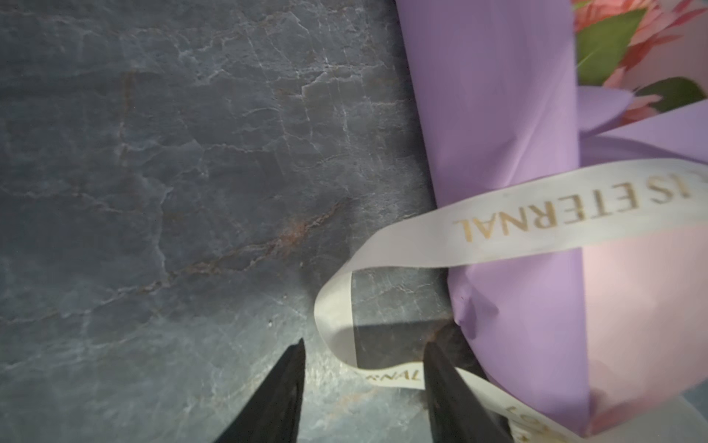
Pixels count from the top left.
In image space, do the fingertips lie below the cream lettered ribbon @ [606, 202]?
yes

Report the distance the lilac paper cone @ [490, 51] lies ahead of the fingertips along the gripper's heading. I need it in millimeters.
~50 mm

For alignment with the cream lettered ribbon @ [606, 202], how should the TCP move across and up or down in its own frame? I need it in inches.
3.6 in right and 2.0 in up

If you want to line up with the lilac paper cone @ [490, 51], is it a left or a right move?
right

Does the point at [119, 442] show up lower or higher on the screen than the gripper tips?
lower

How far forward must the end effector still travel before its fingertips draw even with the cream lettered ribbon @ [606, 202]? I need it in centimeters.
~2.0 cm

